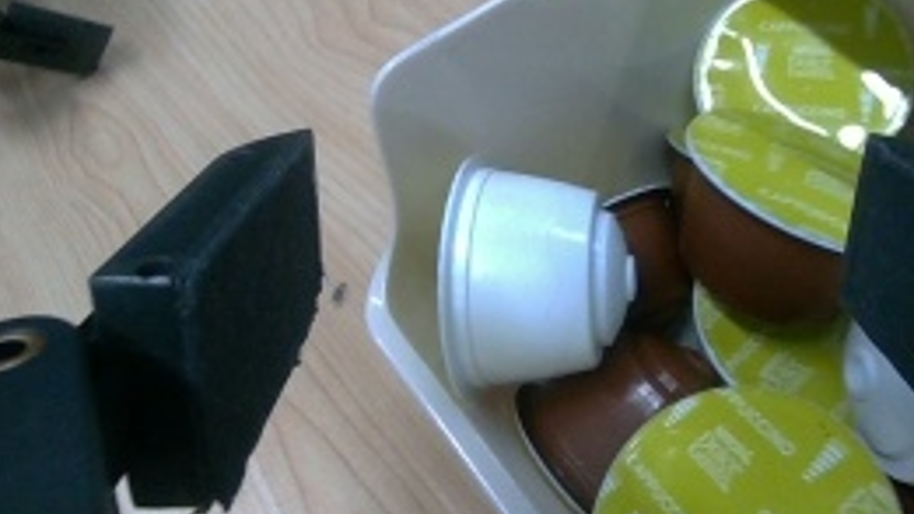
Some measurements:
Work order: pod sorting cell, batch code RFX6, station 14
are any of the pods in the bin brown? yes, several
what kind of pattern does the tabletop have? light wood grain
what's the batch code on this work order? The batch code is RFX6.
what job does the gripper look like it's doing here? It looks like it's picking coffee-style pods out of a bin.
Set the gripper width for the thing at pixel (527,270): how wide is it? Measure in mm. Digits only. 42
